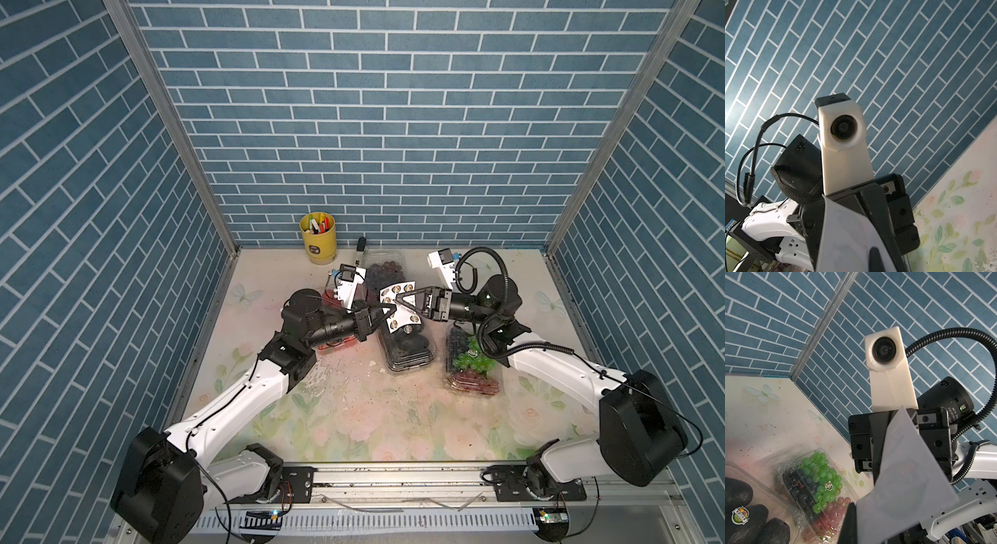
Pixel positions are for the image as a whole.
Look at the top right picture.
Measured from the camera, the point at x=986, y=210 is 44.1cm away.
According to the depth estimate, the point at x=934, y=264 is 47.1cm from the camera.
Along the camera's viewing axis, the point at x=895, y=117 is 67.1cm out.
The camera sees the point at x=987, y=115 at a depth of 65.2cm.
